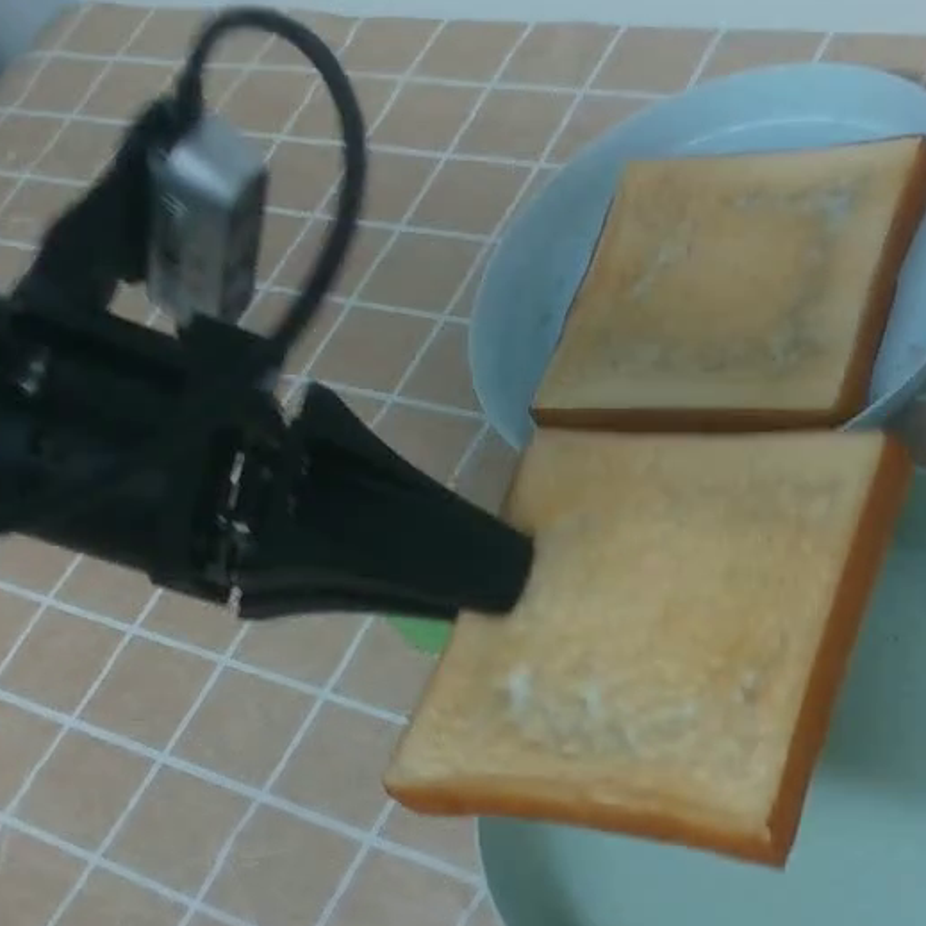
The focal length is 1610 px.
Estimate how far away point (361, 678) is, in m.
0.542
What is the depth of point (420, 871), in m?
0.493
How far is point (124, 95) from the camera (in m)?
0.794
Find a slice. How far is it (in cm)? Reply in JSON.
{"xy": [621, 714], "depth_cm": 38.2}
